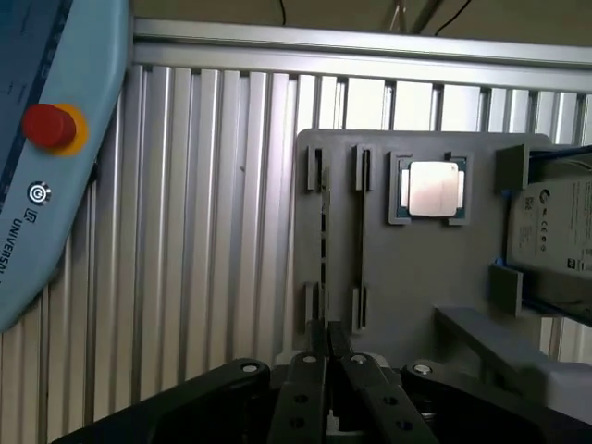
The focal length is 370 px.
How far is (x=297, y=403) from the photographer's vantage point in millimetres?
83

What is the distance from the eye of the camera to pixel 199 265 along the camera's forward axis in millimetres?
304

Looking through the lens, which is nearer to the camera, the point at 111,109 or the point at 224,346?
the point at 111,109

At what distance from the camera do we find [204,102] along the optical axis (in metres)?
0.299

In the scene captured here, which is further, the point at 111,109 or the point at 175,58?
the point at 175,58

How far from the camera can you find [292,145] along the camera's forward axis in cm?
30.0

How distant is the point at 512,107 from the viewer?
0.979 feet

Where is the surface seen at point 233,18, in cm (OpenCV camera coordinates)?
(-18.9, -64.0, 110.9)

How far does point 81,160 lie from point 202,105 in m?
0.101

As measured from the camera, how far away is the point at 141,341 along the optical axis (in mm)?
306

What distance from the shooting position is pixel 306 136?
0.293 m

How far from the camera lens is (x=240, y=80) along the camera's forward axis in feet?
0.993

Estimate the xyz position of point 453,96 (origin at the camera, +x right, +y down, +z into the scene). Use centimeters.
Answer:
(13.1, -10.7, 29.8)

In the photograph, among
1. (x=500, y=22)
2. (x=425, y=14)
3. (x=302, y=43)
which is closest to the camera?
(x=302, y=43)

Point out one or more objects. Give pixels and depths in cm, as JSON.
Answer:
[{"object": "grey fixture", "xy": [407, 268], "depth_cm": 29.5}, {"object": "red button", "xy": [52, 125], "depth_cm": 23.8}, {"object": "ribbed table", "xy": [214, 231], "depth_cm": 30.4}, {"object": "processor chip", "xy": [432, 187], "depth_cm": 27.9}, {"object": "ram", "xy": [325, 240], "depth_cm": 29.3}]

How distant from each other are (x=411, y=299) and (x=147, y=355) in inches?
8.88

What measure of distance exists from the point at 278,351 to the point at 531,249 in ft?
0.690

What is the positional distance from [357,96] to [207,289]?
202mm
